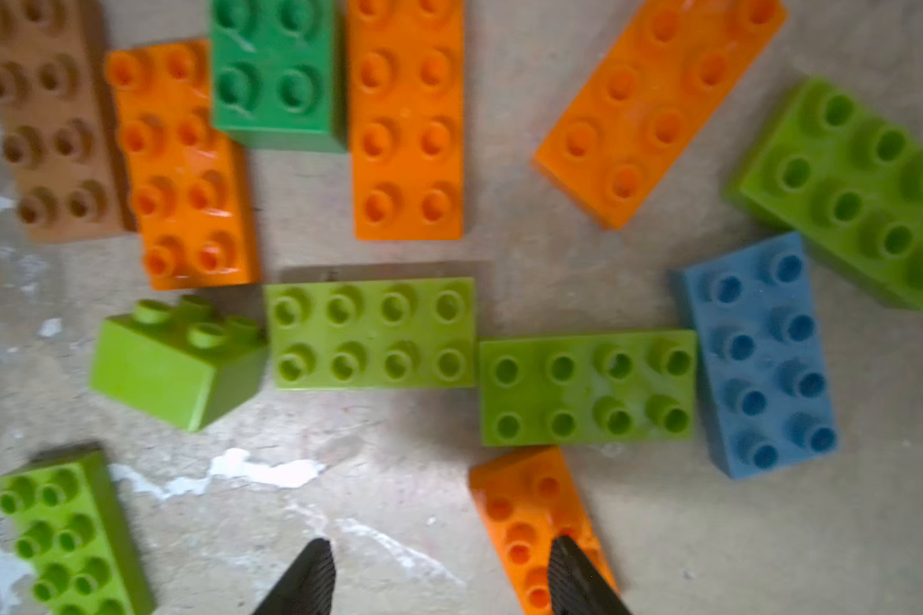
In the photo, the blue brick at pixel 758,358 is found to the right of the gripper.
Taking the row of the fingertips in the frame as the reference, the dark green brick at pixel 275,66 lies above it.
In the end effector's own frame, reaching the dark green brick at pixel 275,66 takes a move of 4.3 cm left, 10.1 cm up and 5.6 cm forward.
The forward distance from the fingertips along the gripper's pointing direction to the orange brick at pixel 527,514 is 2.5 cm.
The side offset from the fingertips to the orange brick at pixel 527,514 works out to 2.8 cm right.
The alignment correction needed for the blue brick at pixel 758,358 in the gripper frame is 9.3 cm right and 3.2 cm up.
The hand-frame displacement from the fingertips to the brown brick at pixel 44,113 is 11.8 cm left, 9.2 cm up and 6.7 cm forward.
